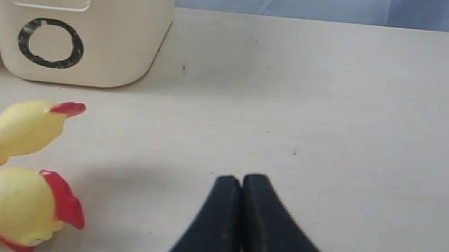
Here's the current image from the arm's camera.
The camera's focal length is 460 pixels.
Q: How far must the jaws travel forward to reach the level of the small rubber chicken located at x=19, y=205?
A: about 15.0 cm
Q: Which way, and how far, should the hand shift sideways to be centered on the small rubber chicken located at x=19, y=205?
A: 14.0 cm to the left
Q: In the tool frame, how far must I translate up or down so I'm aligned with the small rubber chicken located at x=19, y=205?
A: 10.2 cm down
